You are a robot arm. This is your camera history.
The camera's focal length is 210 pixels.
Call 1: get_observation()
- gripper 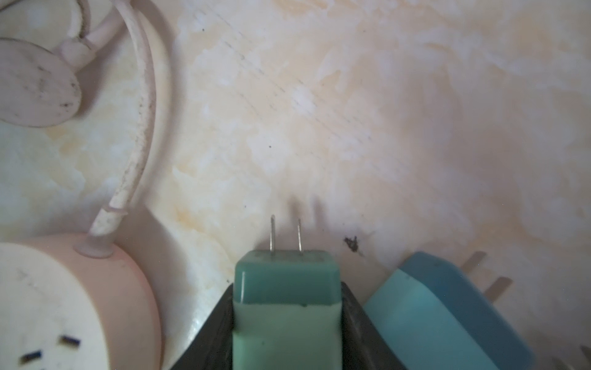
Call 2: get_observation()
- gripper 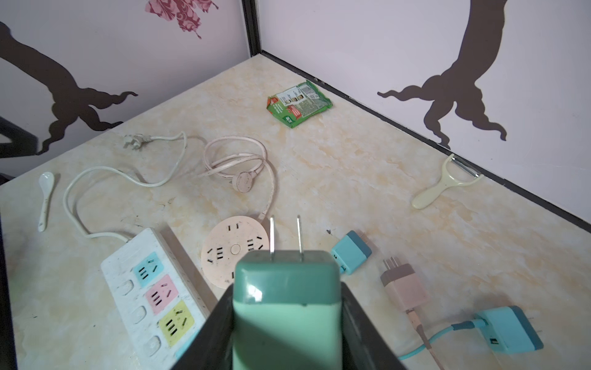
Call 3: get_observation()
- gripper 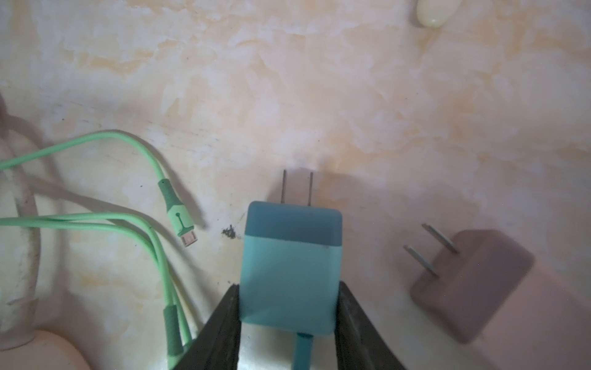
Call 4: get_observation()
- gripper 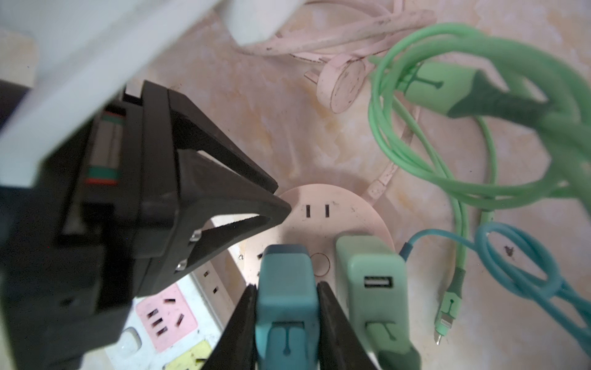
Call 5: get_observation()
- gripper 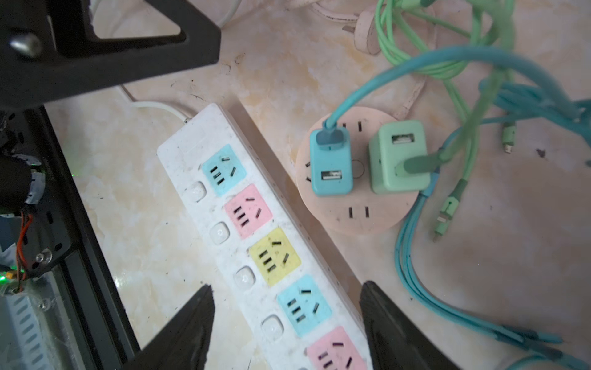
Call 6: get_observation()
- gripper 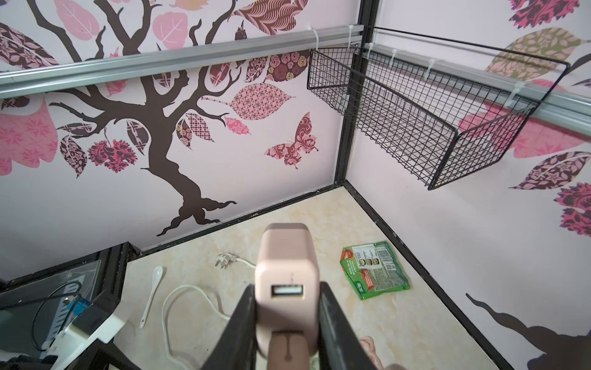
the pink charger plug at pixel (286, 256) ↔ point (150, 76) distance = 0.488m
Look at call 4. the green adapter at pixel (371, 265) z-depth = 0.092m
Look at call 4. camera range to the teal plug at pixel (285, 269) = 0.096m
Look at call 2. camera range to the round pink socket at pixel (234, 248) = 0.308m
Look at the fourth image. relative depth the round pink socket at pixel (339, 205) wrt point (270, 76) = -0.036m
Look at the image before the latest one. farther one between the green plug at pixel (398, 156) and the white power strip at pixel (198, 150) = The white power strip
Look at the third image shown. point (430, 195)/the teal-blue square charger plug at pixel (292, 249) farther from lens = Point (430, 195)
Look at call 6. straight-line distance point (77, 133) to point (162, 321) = 0.417m
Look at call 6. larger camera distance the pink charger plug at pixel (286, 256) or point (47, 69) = Point (47, 69)
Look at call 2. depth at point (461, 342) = 0.259m
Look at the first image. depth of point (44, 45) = 0.125m
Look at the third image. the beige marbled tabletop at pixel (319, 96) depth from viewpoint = 0.124m
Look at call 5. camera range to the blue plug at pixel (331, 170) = 0.131m
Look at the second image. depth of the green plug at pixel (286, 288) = 0.075m
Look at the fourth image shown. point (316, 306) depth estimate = 0.080m
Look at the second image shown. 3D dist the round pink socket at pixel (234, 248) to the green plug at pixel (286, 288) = 0.253m
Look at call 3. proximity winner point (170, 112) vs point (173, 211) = Point (173, 211)
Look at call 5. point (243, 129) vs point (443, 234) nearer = Point (443, 234)
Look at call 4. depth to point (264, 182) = 0.134m
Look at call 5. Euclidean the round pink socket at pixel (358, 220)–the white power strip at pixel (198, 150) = 0.155m
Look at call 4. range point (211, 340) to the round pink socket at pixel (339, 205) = 0.119m
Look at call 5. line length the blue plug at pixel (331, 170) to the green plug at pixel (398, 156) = 0.041m
